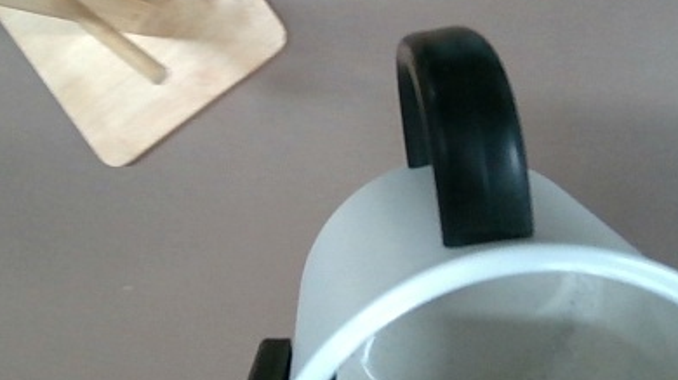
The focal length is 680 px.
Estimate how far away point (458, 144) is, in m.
0.109
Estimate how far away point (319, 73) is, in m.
0.471
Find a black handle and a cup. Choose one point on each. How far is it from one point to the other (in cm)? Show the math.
Black handle: pixel (461, 127), depth ≈ 10.9 cm
Cup: pixel (538, 339), depth ≈ 18.6 cm
Difference across the image ≈ 6.7 cm
Depth difference = 18.6 - 10.9 = 7.7 cm
Total distance = sqrt(difference across the image^2 + depth difference^2) = sqrt(6.7^2 + 7.7^2) = 10.2 cm
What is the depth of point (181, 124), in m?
0.475
